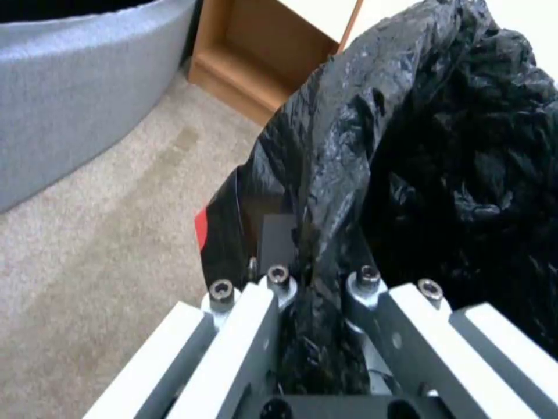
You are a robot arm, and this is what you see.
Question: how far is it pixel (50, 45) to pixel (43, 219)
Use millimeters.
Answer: The distance is about 188 mm.

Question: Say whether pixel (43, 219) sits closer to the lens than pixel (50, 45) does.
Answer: nope

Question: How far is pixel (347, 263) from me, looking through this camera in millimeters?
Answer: 102 mm, roughly.

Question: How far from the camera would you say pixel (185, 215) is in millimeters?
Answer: That's 549 mm.

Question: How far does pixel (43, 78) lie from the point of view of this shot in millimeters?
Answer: Roughly 354 mm.

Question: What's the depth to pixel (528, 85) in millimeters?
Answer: Estimated at 157 mm.

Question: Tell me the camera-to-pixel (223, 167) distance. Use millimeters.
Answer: Depth: 698 mm.

